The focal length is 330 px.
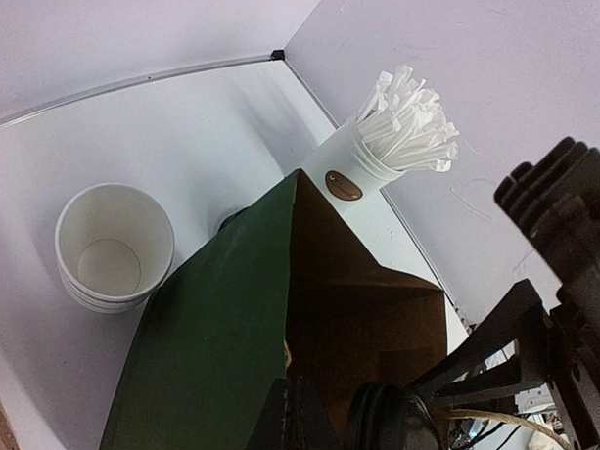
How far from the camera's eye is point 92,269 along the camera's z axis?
25.9cm

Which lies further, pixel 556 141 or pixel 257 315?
pixel 556 141

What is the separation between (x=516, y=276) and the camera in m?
0.549

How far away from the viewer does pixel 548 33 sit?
34.7 cm

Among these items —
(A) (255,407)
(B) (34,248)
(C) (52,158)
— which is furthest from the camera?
(C) (52,158)

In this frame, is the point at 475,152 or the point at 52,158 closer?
the point at 52,158

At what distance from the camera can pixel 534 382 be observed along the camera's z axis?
0.423 ft

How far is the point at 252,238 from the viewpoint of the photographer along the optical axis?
0.491 feet

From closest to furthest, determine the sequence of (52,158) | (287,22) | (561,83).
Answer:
(52,158) → (561,83) → (287,22)

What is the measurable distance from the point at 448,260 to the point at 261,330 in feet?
2.006

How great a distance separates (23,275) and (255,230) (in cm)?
29.4

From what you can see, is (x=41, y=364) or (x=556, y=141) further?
(x=556, y=141)

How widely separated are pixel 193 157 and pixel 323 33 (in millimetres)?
382

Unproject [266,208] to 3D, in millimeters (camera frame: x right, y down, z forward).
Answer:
(-15, -7, 151)

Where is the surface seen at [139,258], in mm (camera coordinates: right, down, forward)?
(-150, 32, 285)

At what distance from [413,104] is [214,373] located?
1.102 feet

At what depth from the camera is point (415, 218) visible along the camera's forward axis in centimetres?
64.6

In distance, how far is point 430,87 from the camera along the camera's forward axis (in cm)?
51.6

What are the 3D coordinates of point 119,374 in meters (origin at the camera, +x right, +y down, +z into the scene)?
(-0.183, 0.153, 0.282)

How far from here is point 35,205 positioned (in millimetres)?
292

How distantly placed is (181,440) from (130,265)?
0.663ft

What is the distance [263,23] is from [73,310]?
55.4cm

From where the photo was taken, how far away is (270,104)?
56.3cm
